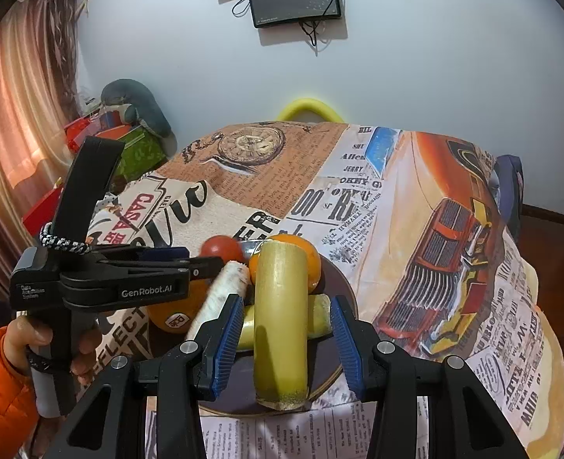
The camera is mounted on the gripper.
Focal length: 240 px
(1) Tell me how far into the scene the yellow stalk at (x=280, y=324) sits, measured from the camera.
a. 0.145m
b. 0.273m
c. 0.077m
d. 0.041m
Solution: a
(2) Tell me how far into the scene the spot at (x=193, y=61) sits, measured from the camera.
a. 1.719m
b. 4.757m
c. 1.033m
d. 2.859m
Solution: c
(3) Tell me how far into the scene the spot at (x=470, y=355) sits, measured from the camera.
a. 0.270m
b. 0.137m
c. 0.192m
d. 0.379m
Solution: b
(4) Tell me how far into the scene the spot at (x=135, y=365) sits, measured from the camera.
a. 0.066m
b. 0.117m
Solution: a
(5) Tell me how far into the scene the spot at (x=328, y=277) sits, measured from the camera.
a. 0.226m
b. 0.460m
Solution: a
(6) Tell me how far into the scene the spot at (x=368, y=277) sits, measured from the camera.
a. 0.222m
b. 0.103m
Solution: a
